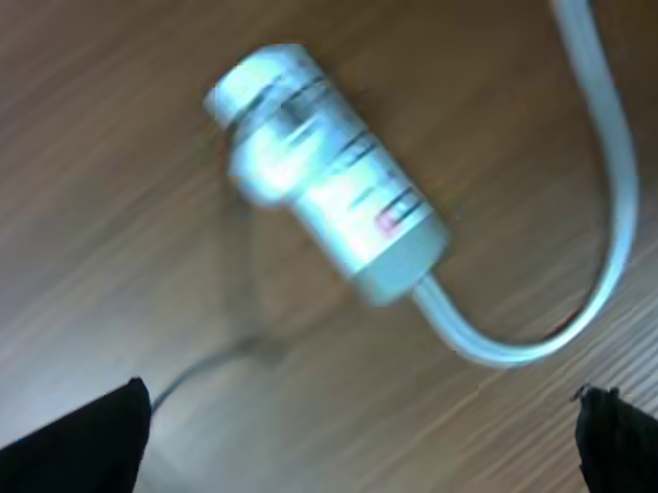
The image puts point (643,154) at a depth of 12.6 inches.
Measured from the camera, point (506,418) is 12.7 inches away.
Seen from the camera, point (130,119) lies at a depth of 14.7 inches.
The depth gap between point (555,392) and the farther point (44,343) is 2.1 inches.
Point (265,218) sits 14.0 inches from the camera.
